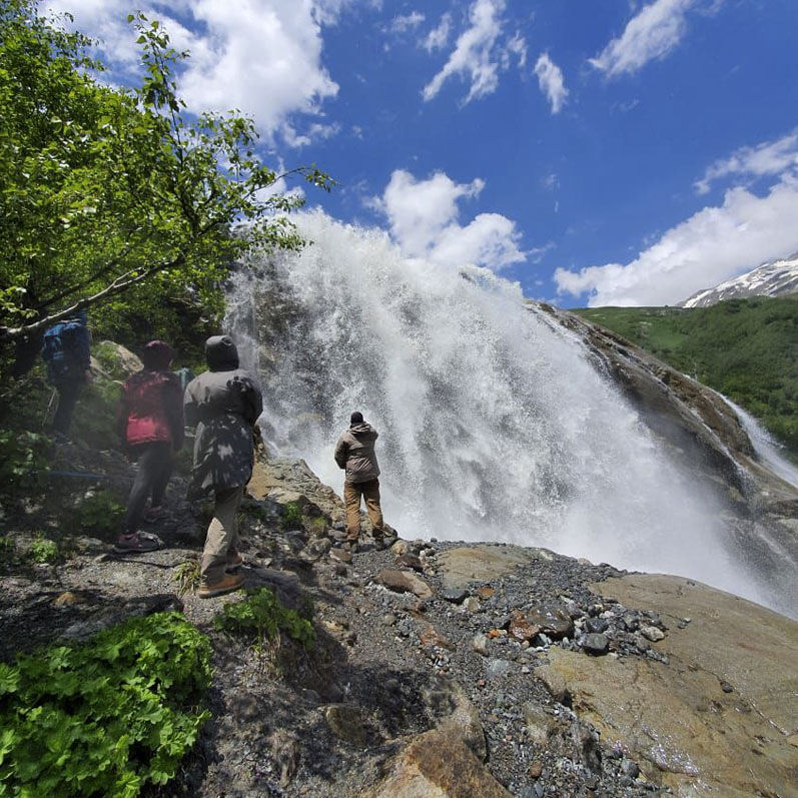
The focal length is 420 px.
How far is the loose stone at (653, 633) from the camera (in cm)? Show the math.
Edge pixels: (642, 625), (662, 640)
True span ≈ 35.6 cm
Span in the image = sqrt((662 - 642)^2 + (640 - 625)^2) = 25 px
Depth = focal length * true span / span in the image = 420 * 35.6 / 25 = 598.1 cm
